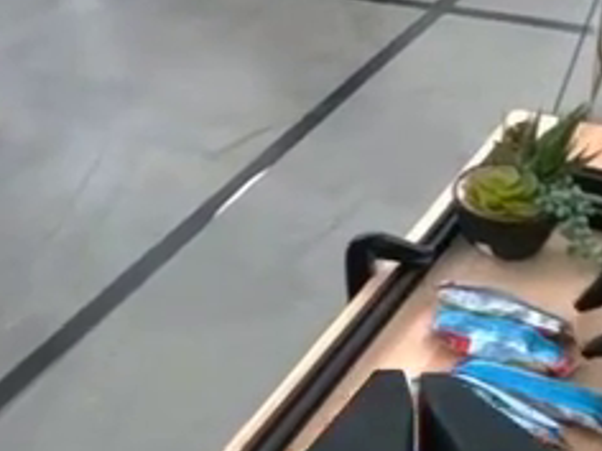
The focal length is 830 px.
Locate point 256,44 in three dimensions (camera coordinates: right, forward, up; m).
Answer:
(-0.165, 3.174, 0.683)

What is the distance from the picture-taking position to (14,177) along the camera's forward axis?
2.655 meters

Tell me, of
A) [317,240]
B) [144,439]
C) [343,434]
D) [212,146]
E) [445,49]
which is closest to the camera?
[343,434]

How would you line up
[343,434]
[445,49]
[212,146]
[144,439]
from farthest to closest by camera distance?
[445,49] > [212,146] > [144,439] > [343,434]

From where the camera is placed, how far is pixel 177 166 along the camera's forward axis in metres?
2.576

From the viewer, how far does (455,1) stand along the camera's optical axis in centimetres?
326.2

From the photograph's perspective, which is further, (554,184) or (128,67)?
(128,67)

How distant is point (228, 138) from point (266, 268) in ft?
2.228

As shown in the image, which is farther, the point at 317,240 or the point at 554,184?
the point at 317,240

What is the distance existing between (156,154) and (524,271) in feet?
6.659

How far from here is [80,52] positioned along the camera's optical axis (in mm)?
3339

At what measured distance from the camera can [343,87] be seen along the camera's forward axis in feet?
9.242

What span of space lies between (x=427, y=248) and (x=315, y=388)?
17.9cm

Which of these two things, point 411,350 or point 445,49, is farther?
point 445,49

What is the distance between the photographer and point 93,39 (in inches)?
134.37

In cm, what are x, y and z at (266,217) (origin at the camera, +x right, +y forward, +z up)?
(-9.2, 229.2, 1.9)

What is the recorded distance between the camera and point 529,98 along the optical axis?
261.1cm

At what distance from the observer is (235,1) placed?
3532 millimetres

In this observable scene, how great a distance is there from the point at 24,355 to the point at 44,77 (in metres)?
1.509

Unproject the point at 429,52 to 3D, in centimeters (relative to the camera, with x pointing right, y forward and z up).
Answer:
(45.9, 293.7, 61.1)

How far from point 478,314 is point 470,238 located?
99mm

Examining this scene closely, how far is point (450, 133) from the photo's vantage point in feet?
8.232

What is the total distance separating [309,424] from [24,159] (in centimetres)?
231.4
